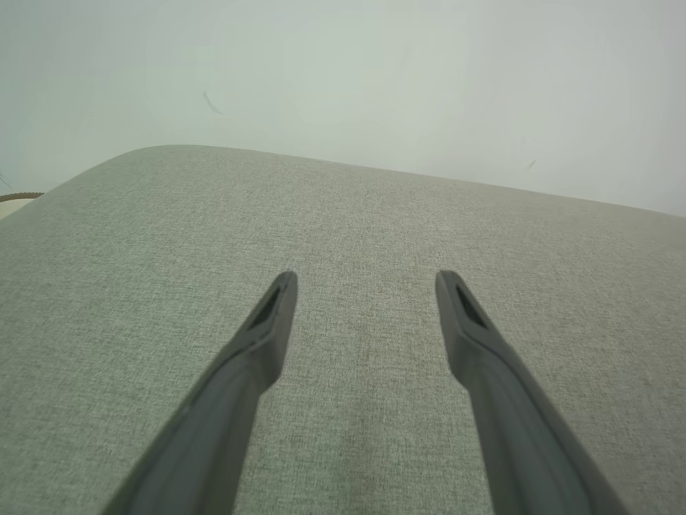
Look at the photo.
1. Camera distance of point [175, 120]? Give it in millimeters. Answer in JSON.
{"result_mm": 577}
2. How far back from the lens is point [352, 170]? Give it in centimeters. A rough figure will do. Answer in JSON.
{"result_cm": 39}
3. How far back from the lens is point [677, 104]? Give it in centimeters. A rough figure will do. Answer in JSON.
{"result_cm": 51}
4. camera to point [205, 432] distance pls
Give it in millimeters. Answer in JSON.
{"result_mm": 62}
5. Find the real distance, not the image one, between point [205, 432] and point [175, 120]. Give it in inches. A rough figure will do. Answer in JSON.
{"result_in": 25}
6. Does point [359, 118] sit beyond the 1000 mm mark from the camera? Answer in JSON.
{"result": false}
